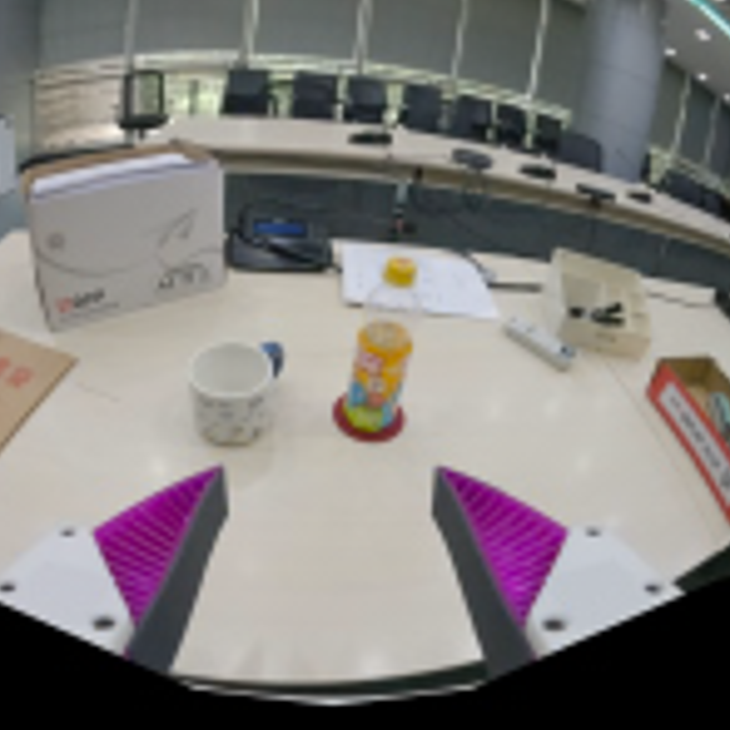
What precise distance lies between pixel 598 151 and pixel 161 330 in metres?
3.772

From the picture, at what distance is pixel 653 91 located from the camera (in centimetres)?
309.5

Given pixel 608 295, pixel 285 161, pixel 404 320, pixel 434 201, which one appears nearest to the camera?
pixel 404 320

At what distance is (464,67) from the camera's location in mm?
4647

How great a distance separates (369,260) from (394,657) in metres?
0.713

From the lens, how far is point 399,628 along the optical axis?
13.33 inches

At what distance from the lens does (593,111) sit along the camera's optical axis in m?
3.534

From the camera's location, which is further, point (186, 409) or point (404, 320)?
point (186, 409)

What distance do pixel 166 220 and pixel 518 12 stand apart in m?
6.353

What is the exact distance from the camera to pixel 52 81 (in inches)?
122.86

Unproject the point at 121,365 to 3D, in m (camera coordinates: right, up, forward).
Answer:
(-0.335, -0.008, 0.535)

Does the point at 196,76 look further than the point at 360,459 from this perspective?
Yes

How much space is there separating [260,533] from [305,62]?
526.2 centimetres

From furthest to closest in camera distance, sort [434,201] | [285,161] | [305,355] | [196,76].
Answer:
1. [196,76]
2. [434,201]
3. [285,161]
4. [305,355]

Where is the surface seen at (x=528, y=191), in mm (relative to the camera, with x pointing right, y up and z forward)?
(831, 834, 1923)

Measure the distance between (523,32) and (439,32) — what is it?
1.394 m

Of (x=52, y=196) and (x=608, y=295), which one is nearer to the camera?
(x=52, y=196)

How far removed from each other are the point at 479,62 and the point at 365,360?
5.990 meters

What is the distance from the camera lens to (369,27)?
13.189 ft

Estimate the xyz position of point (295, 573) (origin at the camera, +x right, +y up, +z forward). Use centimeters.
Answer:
(-6.1, -19.7, 36.9)

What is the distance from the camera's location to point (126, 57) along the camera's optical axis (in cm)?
336.1

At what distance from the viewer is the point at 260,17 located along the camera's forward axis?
11.815 ft

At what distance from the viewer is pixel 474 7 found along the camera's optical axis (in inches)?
160.41
